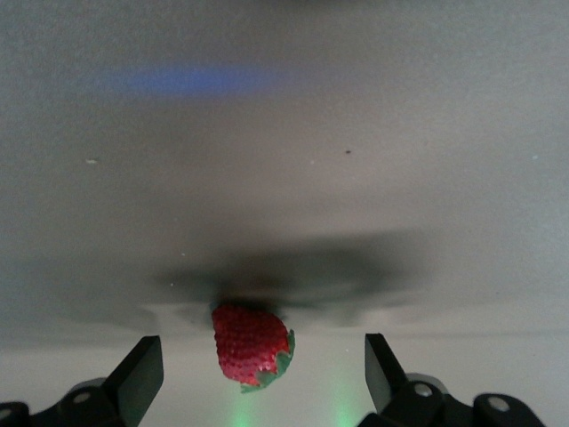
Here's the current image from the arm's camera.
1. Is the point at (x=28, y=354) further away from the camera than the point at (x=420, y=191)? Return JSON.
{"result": true}
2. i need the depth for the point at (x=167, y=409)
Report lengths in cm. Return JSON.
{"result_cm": 26.4}
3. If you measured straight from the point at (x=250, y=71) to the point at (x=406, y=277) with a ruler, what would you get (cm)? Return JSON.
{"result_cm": 10.1}
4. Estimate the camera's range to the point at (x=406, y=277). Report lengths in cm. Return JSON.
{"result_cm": 13.8}
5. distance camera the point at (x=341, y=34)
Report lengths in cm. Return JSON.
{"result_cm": 7.2}
